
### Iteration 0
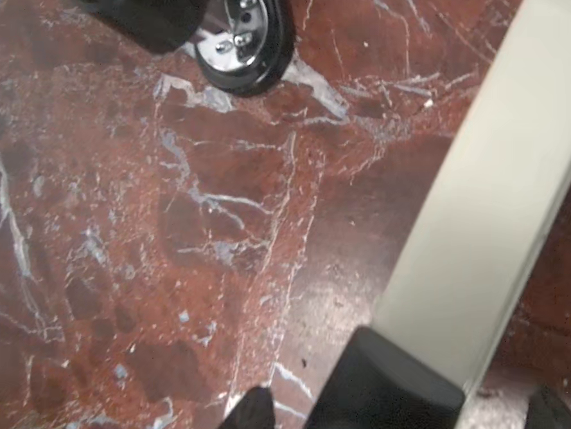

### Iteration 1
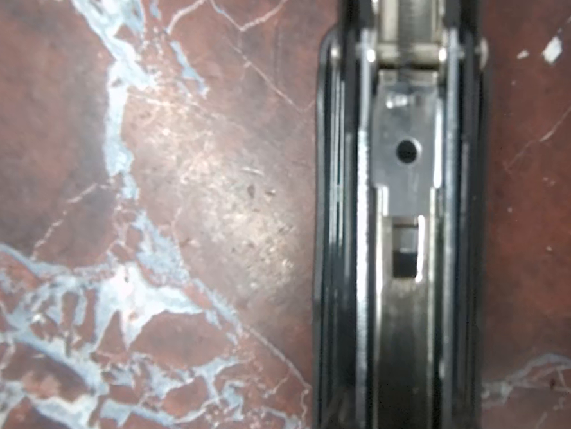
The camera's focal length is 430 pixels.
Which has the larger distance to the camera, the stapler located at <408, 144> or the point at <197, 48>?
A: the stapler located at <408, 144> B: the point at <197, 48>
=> B
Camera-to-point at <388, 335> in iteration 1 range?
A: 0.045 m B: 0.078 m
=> B
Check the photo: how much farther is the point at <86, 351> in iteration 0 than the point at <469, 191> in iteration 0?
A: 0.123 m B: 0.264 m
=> A
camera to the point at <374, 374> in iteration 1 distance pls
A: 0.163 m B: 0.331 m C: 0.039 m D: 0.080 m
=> D
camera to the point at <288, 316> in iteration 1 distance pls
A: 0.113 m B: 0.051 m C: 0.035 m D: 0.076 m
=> A
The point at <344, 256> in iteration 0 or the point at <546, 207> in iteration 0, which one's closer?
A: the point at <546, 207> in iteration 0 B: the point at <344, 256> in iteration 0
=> A
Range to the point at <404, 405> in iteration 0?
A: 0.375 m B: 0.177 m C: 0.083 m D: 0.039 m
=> C
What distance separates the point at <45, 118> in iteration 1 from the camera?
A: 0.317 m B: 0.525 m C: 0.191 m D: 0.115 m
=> D
